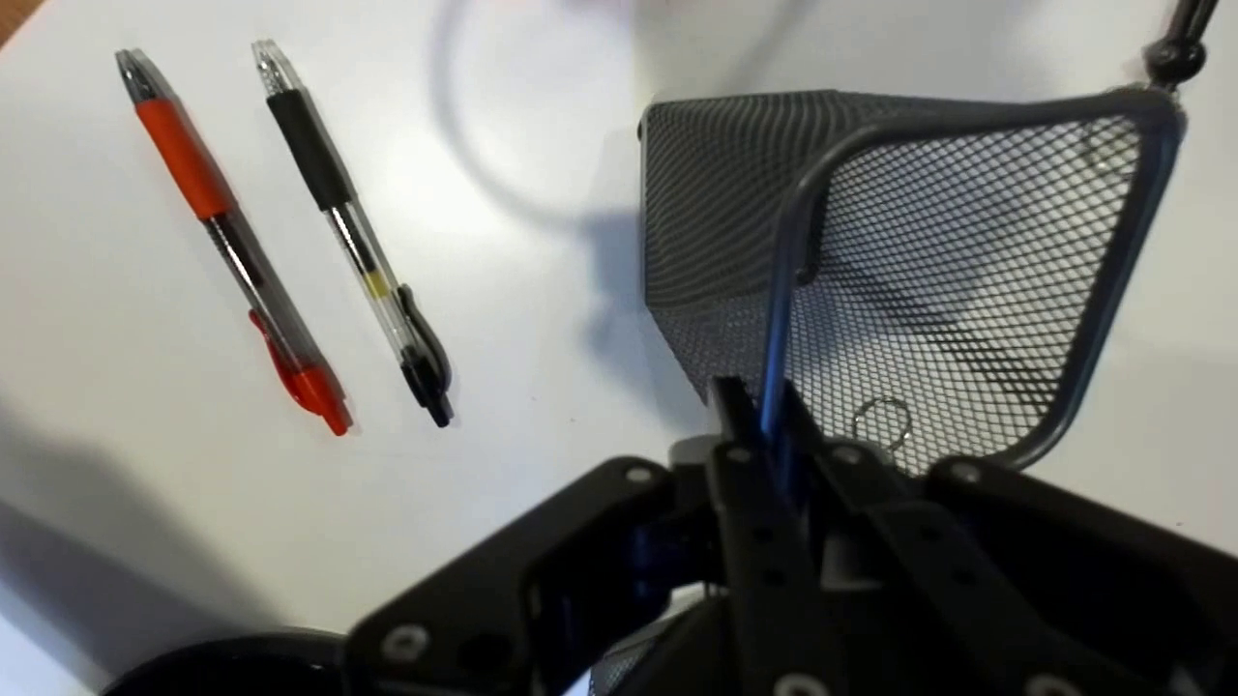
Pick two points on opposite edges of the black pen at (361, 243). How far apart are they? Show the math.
Physical size ~ 14.1 cm
Edge pixels: (258, 41), (449, 415)
Apparent size = sqrt((449 - 258)**2 + (415 - 41)**2) = 420 px
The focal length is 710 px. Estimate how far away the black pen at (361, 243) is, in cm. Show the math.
Depth = focal length * physical size / apparent size = 710 * 14.1 / 420 = 23.8 cm
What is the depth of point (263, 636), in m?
0.299
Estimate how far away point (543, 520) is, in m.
0.109
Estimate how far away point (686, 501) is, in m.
0.124
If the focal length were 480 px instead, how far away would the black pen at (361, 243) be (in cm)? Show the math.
Depth = focal length * physical size / apparent size = 480 * 14.1 / 420 = 16.1 cm
